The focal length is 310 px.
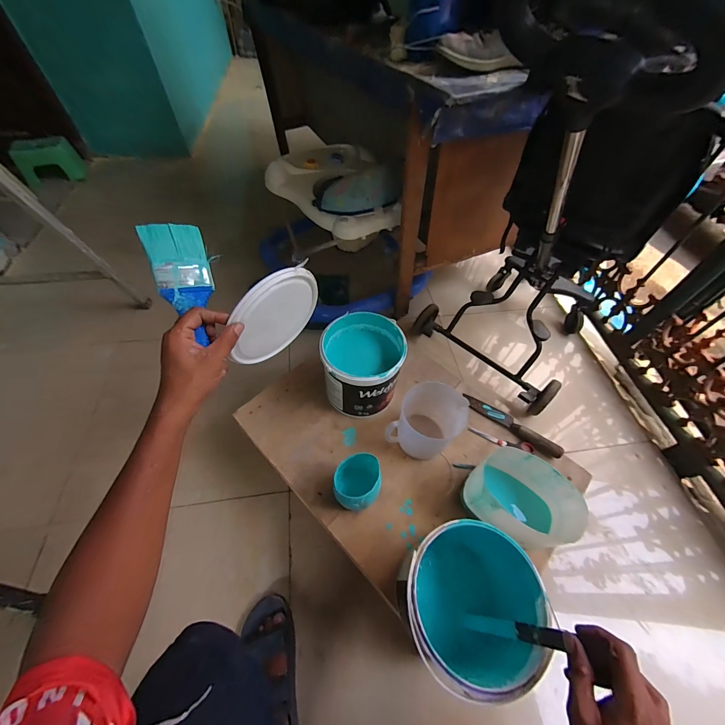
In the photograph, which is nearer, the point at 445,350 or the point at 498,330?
the point at 445,350

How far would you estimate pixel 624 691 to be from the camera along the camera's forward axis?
29.1 cm

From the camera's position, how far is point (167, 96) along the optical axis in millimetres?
1626

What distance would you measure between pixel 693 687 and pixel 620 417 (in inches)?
29.19

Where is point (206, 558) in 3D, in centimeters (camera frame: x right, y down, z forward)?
(-36.7, 46.1, 72.3)

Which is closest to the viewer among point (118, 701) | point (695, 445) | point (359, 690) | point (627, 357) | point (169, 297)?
point (118, 701)

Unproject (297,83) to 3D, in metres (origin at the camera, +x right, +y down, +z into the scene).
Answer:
(-0.338, -1.458, 1.604)

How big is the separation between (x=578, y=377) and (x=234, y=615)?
4.628 ft

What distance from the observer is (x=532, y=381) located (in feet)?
4.798

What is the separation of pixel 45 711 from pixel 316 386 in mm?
603

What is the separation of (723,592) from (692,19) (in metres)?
1.311

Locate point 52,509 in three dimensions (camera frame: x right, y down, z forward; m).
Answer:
(-0.895, 0.425, 0.888)

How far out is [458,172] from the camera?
0.810m

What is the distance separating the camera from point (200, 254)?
1.320 feet

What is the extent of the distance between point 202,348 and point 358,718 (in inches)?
30.71

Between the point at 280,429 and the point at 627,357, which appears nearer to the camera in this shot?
the point at 280,429

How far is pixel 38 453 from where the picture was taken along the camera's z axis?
87.7 cm

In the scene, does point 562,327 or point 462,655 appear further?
point 562,327

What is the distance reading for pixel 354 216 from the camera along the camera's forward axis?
35.64 inches

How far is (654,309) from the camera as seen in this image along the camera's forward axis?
0.958 m

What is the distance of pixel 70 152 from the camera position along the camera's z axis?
5.230 feet

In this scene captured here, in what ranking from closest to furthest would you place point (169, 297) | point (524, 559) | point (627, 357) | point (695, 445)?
point (169, 297), point (524, 559), point (695, 445), point (627, 357)

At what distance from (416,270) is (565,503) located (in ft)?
2.501
